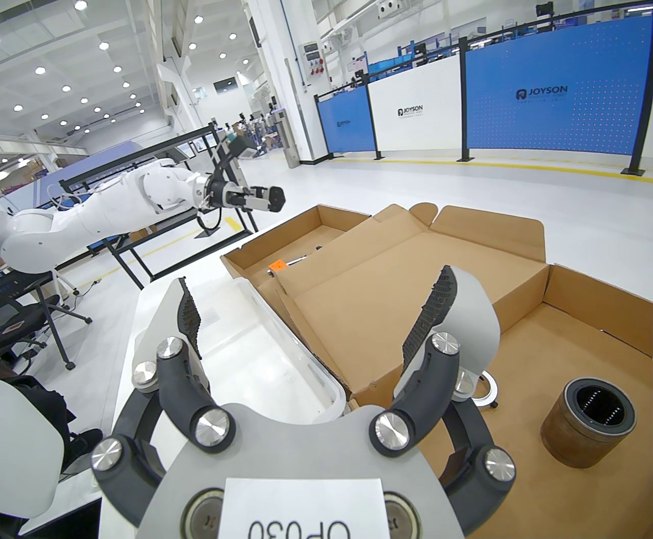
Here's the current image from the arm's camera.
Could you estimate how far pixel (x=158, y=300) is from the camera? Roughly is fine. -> 67 cm
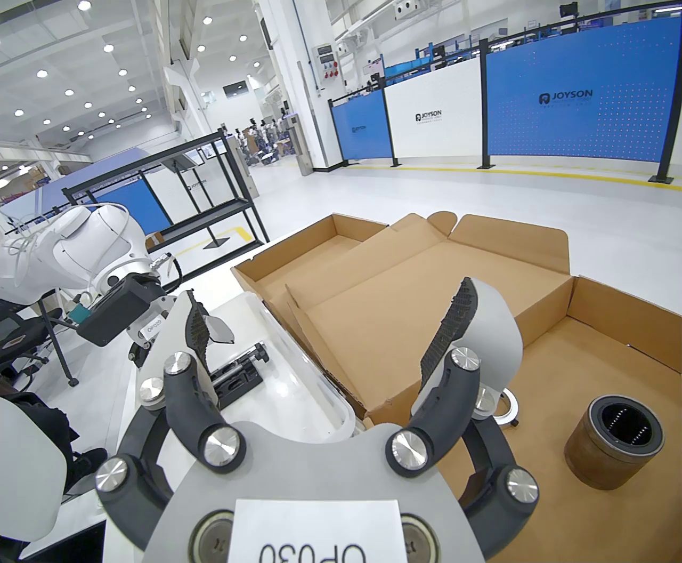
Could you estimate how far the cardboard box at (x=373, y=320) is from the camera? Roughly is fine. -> 35 cm
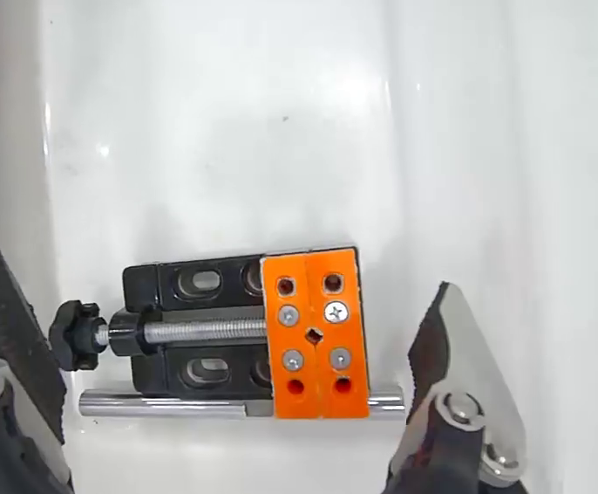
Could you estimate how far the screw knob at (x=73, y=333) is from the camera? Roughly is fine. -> 17 cm
